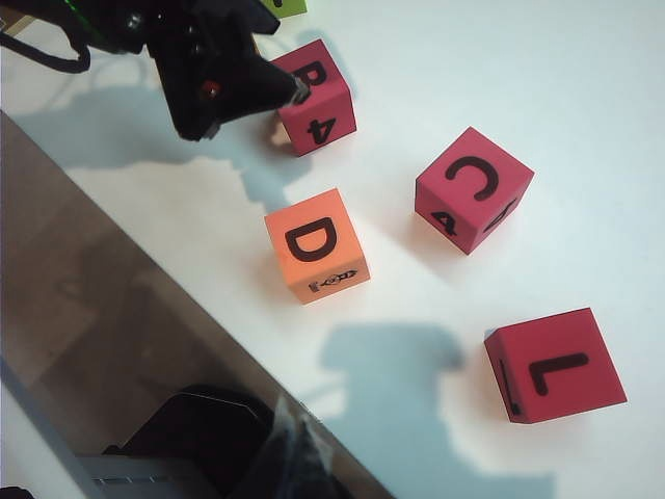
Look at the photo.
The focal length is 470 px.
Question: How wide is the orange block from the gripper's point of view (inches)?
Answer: 1.9 inches

